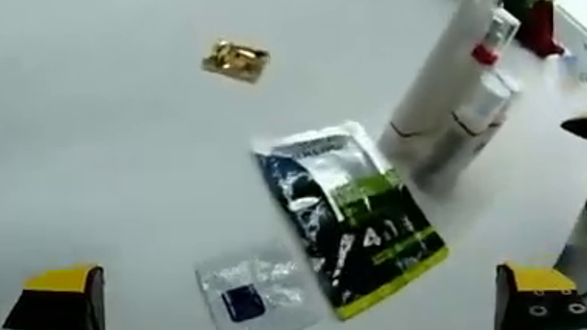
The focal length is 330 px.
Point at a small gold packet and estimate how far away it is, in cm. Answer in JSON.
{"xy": [237, 60], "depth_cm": 35.4}
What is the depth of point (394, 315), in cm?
19.6
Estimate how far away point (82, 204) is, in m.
0.190
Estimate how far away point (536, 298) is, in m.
0.064
